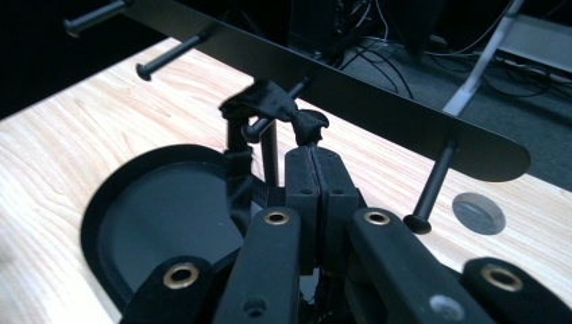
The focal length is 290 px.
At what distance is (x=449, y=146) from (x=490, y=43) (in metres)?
1.471

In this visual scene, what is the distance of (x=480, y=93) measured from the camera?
1462mm

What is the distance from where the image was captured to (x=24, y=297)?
0.816 ft

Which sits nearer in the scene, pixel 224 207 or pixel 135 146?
pixel 224 207

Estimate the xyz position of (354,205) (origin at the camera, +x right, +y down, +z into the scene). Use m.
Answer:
(0.019, 0.012, 0.081)

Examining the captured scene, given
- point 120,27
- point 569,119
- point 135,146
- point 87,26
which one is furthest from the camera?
point 569,119

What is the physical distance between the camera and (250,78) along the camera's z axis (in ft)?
1.475

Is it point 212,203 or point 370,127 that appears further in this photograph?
point 212,203

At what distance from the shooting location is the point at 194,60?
48.8 cm

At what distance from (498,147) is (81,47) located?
68.1 cm

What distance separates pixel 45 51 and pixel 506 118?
167.0cm

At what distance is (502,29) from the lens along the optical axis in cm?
118.1

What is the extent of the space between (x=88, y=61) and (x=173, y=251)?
1.642 feet

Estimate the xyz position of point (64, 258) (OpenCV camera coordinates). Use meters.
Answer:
(-0.205, 0.090, 0.270)

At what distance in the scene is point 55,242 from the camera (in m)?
0.280

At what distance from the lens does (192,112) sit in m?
0.400

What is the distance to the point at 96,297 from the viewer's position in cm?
24.7

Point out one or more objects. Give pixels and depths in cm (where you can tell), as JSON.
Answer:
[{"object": "black stand", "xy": [378, 110], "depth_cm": 12.3}, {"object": "black strap", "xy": [270, 110]}]
